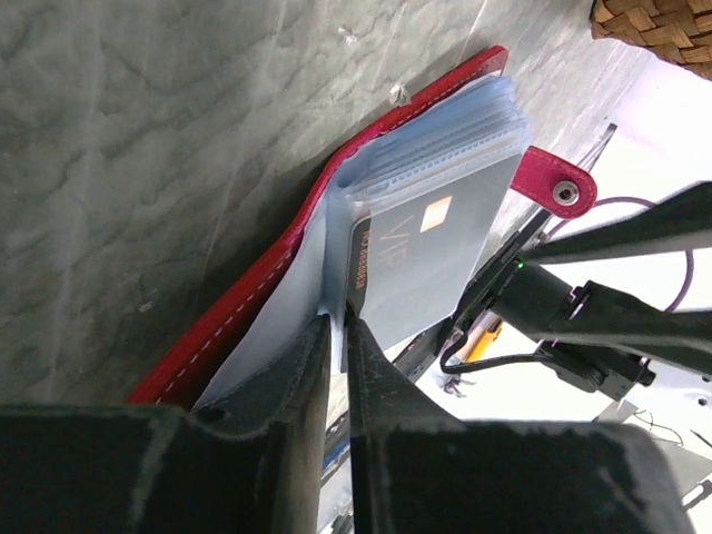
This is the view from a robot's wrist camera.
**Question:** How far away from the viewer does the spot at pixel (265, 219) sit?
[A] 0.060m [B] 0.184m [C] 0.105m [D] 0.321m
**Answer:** [C]

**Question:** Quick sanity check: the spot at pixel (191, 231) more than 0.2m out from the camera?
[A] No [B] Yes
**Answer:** [A]

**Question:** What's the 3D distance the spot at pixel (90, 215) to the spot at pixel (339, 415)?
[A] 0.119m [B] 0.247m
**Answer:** [B]

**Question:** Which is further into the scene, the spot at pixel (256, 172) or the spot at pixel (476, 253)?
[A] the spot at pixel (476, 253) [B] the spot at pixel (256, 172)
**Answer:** [A]

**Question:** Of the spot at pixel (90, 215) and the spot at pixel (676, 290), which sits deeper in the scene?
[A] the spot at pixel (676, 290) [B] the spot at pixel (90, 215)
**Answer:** [A]

